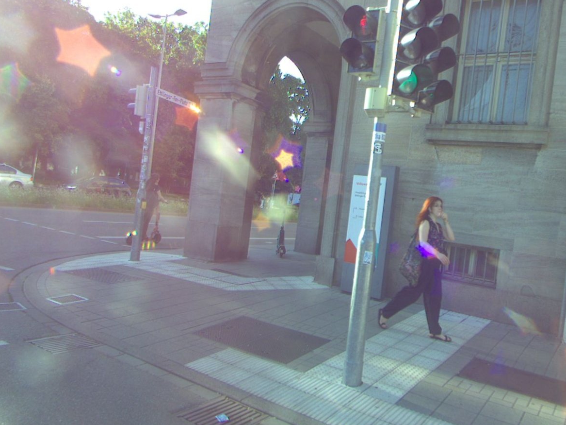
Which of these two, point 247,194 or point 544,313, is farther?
point 247,194

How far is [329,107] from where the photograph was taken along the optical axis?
41.5 feet

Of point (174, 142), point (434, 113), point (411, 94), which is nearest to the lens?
point (411, 94)

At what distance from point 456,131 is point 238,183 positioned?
466 cm

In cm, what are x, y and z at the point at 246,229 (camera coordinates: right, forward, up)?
(-77, 1046, -36)

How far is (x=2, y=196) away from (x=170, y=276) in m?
11.9

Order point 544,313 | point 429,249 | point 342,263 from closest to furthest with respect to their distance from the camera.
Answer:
point 429,249
point 544,313
point 342,263

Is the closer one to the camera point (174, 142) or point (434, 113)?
point (434, 113)

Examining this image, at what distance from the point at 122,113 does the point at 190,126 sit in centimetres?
1606

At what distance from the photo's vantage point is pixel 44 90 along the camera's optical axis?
3361cm

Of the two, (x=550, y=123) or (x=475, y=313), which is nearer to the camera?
(x=550, y=123)

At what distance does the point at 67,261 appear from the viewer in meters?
8.98

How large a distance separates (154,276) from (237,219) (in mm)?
2441

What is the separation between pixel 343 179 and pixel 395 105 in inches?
162

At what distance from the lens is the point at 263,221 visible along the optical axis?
27.1 metres

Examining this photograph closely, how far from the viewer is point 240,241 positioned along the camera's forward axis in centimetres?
1008

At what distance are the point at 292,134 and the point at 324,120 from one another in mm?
55723

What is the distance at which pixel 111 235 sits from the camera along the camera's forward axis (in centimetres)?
1339

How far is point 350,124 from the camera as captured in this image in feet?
25.7

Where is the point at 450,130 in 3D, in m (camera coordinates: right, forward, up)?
(2.41, 6.68, 1.13)

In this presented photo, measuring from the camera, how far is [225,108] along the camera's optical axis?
9541mm

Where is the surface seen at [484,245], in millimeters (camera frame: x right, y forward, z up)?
(2821, 6442, -436)

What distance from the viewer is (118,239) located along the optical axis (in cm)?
1294
